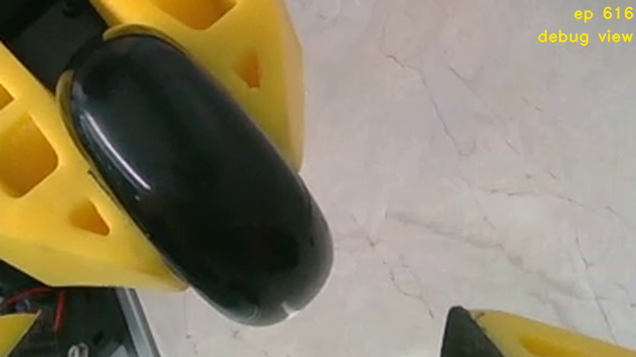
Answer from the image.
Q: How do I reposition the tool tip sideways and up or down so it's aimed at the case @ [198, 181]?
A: Left by 7 millimetres / up by 17 millimetres
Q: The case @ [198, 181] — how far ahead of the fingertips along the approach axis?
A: 12 millimetres
